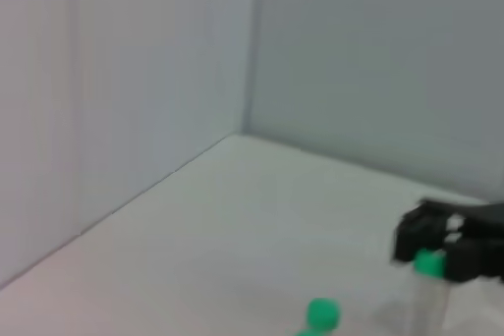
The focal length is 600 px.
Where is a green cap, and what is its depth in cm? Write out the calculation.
Position in the image: (428, 262)
Edge pixels: (412, 262), (444, 265)
Size in pixels = sqrt((444 - 412)^2 + (265 - 262)^2) = 32 px
Physical size ≈ 2.3 cm
Distance from the camera = focal length * physical size / size in pixels = 600 * 2.3 / 32 = 43.1 cm
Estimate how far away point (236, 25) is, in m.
0.844
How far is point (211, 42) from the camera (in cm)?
78.4
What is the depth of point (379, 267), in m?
0.649
